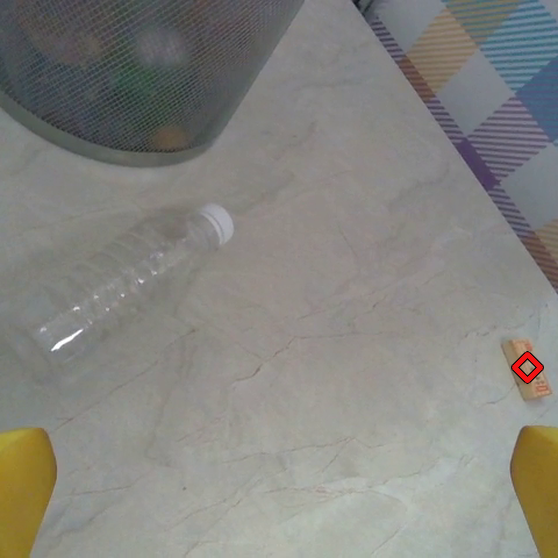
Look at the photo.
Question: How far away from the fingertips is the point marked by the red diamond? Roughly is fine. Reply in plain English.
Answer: Distance from the fingertips to the point marked by the red diamond: 44 cm.

